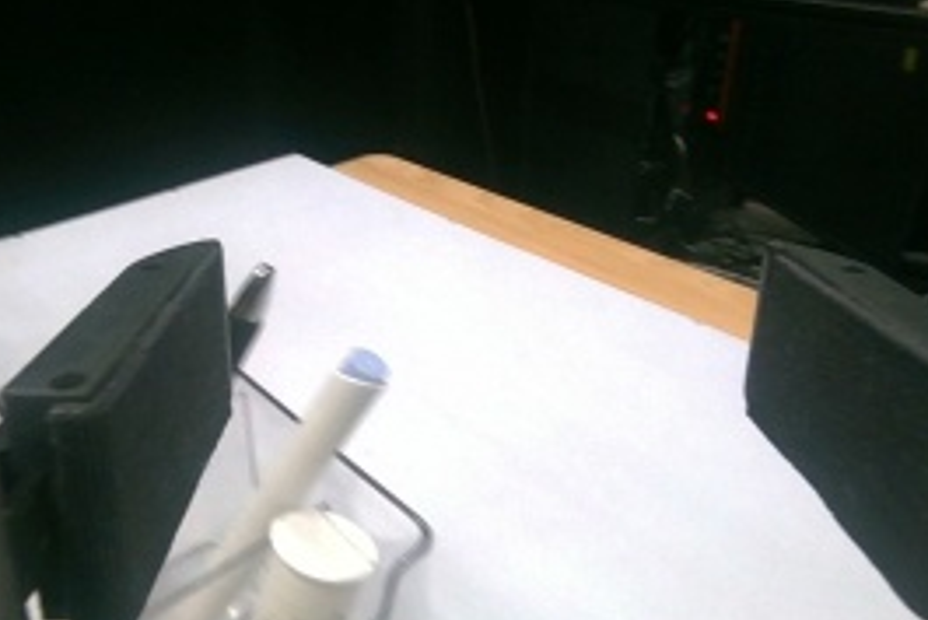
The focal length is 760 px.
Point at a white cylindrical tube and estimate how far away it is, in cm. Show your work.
Location: (327, 555)
Edges: (262, 580), (351, 600)
Size in the image = √((351 − 262)² + (600 − 580)²) = 91 px
Real size ≈ 2.3 cm
Distance = focal length × real size / size in the image = 760 × 2.3 / 91 = 19.2 cm
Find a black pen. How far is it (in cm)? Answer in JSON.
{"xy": [250, 306], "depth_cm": 21.8}
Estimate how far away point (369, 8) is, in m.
1.324
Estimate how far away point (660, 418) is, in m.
0.369
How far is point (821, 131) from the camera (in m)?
1.917
